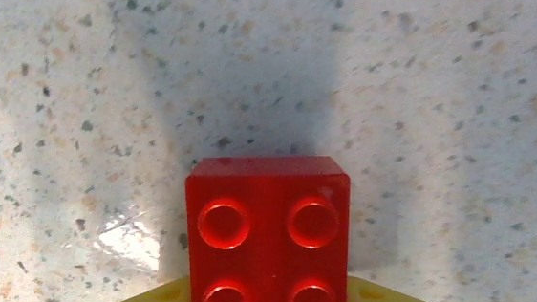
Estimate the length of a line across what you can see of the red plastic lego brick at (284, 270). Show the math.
Real span ≈ 3.0 cm
Edge pixels: (190, 270), (346, 270)
Span in pixels = 346 − 190 = 156 px
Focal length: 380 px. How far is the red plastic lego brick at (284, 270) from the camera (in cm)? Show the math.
Distance = focal length × real span ÷ span in pixels = 380 × 3.0 ÷ 156 = 7.3 cm
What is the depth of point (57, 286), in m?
0.102
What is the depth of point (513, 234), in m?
0.102
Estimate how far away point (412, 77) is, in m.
0.094
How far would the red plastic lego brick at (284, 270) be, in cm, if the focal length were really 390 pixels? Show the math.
Distance = focal length × real span ÷ span in pixels = 390 × 3.0 ÷ 156 = 7.5 cm
